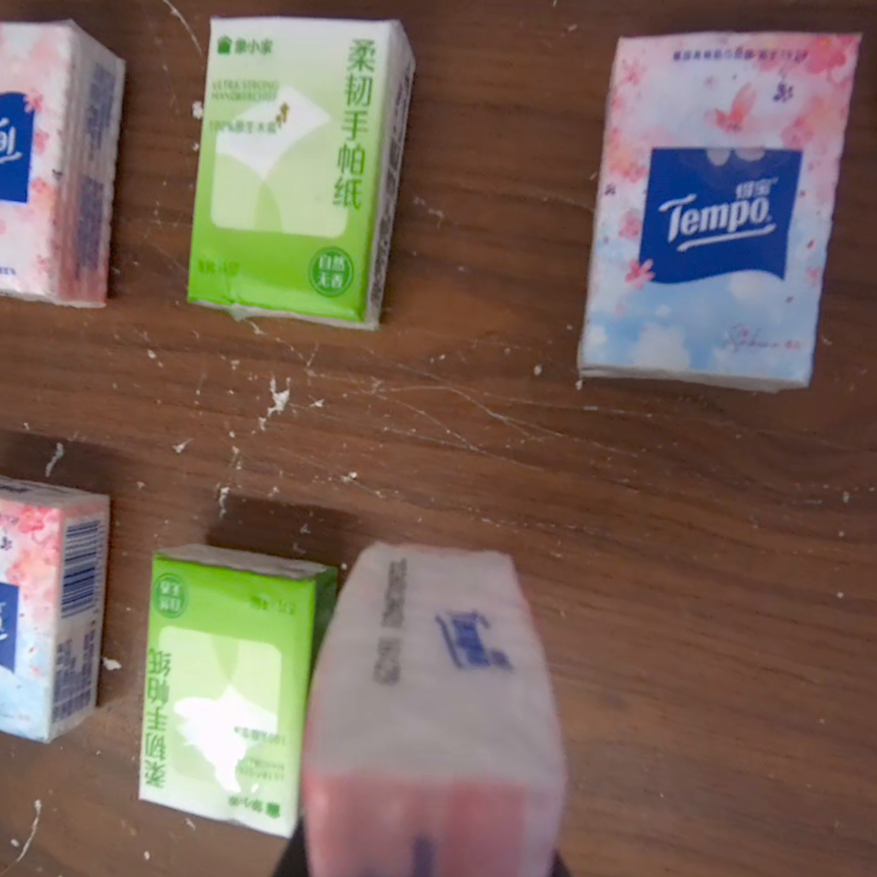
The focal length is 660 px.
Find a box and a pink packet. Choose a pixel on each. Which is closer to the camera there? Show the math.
Box: pixel (308, 81), depth ≈ 18.0 cm
Pink packet: pixel (433, 729), depth ≈ 6.6 cm
Depths: 6.6 < 18.0
Closer: pink packet
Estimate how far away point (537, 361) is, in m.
0.20
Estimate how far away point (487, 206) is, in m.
0.20
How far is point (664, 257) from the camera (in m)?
0.16
